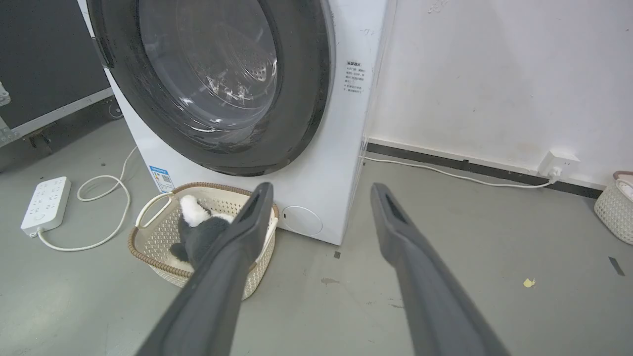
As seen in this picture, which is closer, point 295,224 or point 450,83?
point 295,224

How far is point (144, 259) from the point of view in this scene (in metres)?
0.47

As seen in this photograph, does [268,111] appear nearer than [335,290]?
Yes

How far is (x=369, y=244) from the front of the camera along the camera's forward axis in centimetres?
70.3

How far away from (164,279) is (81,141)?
3.110 ft

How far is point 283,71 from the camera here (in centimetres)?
38.3

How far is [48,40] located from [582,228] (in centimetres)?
202.8

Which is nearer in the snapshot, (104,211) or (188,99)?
(188,99)

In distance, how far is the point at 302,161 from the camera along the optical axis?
517mm

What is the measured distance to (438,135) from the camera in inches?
36.70

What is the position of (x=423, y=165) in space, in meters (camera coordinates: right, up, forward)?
(0.447, 0.040, 1.001)

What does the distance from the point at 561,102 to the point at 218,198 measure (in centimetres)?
110.0

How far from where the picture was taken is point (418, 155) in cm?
100.6

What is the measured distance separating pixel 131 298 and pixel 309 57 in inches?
25.99

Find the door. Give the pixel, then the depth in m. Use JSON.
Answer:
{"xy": [301, 98], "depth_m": 0.389}

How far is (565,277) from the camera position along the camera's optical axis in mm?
631

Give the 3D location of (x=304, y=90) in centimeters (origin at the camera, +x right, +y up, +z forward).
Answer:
(-1.6, 13.3, 37.9)

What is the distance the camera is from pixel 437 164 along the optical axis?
1001mm
